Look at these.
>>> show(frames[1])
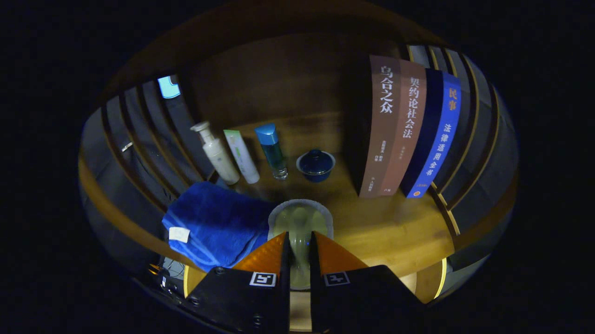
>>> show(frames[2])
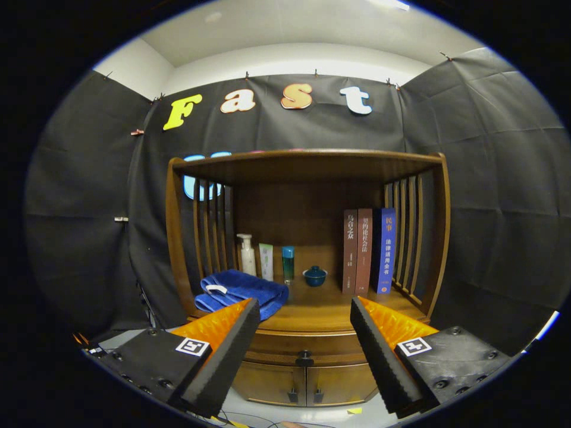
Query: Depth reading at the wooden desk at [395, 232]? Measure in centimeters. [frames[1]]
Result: 19.6 centimetres.
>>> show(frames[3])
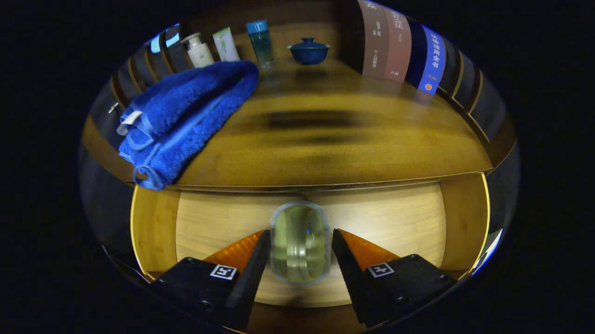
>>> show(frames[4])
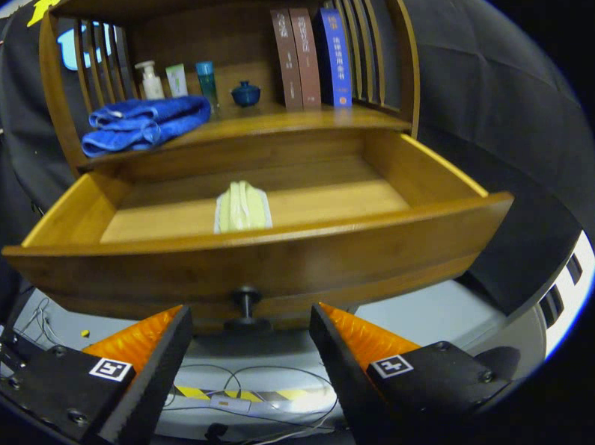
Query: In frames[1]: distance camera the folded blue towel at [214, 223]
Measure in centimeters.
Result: 19.3 centimetres.
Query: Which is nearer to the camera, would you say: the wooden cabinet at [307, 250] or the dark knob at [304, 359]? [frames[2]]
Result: The dark knob.
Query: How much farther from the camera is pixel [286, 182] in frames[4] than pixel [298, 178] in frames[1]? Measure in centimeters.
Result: 8.8 centimetres.
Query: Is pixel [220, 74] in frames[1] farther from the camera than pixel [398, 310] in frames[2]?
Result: No.
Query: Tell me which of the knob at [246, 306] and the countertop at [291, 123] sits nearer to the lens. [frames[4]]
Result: The knob.
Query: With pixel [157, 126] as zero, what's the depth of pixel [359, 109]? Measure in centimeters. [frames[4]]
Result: 14.4 centimetres.
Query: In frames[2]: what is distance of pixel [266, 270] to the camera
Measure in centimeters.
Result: 64.9 centimetres.
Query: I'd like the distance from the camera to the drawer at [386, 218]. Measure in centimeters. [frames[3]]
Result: 10.4 centimetres.
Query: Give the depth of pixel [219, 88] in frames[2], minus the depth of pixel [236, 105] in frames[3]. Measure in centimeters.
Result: 136.3 centimetres.
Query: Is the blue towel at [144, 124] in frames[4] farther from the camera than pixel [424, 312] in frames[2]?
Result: No.
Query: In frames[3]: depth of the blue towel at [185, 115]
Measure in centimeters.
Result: 9.8 centimetres.
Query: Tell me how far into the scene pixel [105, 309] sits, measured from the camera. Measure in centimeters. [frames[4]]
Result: 18.4 centimetres.
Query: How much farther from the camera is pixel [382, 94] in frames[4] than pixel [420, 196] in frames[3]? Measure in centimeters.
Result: 28.6 centimetres.
